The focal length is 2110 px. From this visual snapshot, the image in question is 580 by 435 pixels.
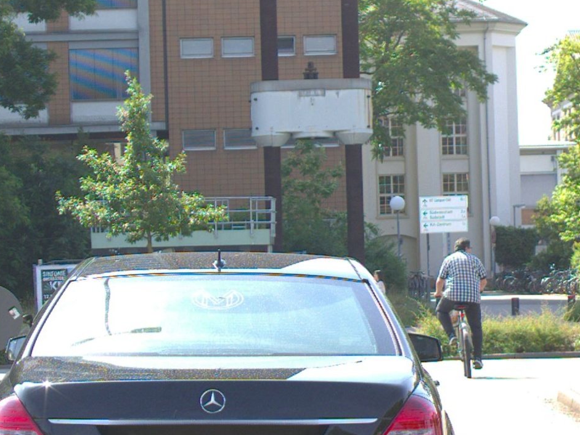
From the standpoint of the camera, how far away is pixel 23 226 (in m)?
63.1

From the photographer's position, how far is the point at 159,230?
45.4 m

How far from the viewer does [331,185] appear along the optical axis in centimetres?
7116

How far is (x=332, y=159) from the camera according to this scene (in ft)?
233

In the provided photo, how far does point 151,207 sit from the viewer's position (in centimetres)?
4633

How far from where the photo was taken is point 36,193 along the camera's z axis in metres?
58.2

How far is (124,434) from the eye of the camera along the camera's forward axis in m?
7.02

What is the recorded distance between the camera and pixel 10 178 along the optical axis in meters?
58.0

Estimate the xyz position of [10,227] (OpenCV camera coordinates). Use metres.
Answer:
(-7.82, 0.27, 58.98)

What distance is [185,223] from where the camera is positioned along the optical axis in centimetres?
4550

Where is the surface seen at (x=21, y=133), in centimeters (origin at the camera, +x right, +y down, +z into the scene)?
(-856, -266, 6751)
